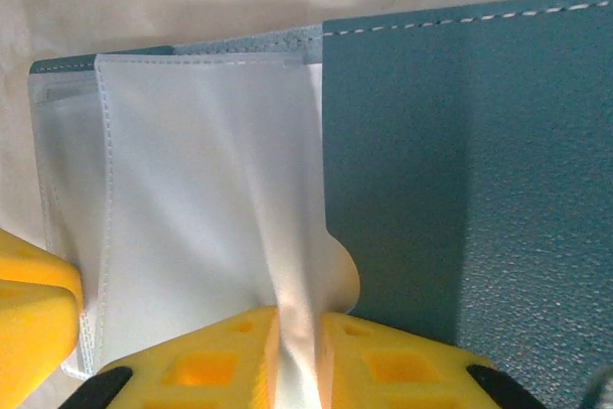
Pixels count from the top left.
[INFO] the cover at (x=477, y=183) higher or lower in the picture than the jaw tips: Higher.
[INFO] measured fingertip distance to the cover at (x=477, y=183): 50 millimeters.
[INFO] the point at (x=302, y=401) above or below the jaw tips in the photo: Below.
